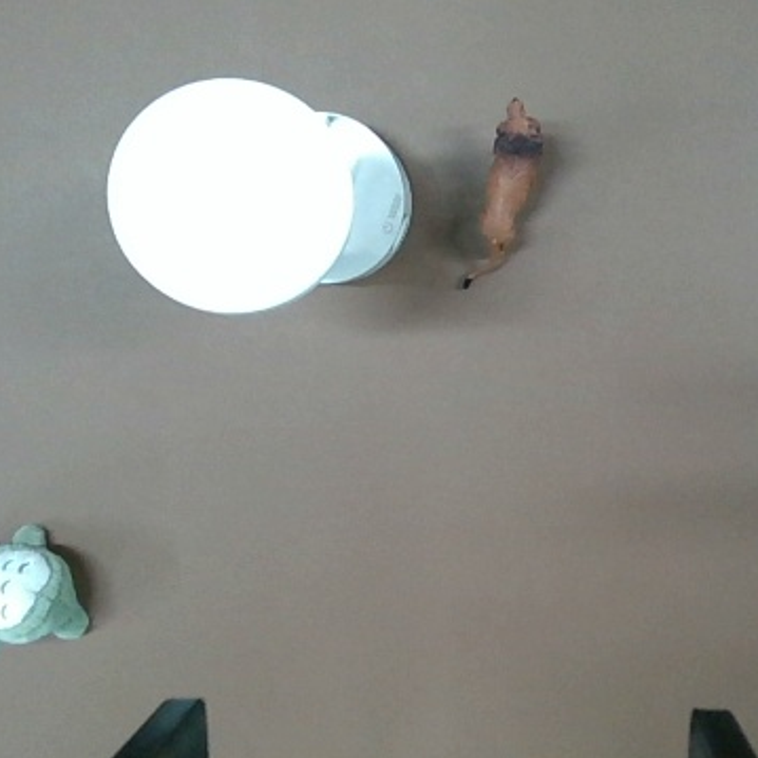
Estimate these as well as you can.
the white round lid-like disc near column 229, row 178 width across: 4.5 in
